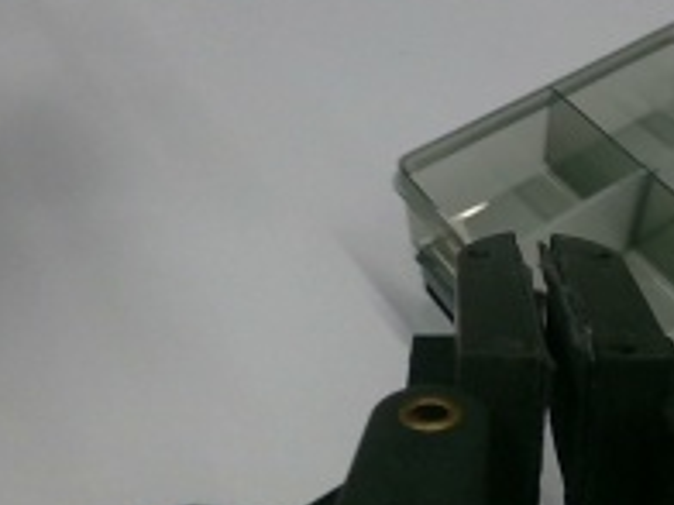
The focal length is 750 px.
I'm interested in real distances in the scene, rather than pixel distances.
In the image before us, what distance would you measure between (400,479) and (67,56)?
34.4 cm

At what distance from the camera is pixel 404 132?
30.6cm

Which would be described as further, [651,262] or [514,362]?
[651,262]

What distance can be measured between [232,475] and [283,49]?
199 millimetres

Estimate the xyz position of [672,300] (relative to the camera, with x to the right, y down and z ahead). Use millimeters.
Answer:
(112, 16, 236)

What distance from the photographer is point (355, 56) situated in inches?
13.35

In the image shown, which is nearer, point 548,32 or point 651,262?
point 651,262

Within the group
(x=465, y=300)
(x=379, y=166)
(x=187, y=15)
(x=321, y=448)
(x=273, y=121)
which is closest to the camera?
(x=465, y=300)

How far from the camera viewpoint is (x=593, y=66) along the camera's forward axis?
0.834ft

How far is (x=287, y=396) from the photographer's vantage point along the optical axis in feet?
0.789

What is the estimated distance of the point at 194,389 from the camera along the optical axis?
248mm

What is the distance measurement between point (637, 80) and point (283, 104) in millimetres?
147

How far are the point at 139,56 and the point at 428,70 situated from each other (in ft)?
0.432

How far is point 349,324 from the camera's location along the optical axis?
0.253 m

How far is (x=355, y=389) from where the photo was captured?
0.781ft

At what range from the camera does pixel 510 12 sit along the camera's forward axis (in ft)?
1.135

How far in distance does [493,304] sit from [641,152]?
22.4 centimetres

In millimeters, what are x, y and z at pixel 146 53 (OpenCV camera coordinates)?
(-85, -91, 359)

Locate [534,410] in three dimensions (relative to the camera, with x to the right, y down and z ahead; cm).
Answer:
(2.0, 1.6, 7.3)

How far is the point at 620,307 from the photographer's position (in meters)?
0.079

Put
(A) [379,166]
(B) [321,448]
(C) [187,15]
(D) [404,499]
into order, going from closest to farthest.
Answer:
(D) [404,499]
(B) [321,448]
(A) [379,166]
(C) [187,15]

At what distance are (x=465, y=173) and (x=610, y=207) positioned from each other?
0.173 feet

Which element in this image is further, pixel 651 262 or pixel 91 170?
pixel 91 170
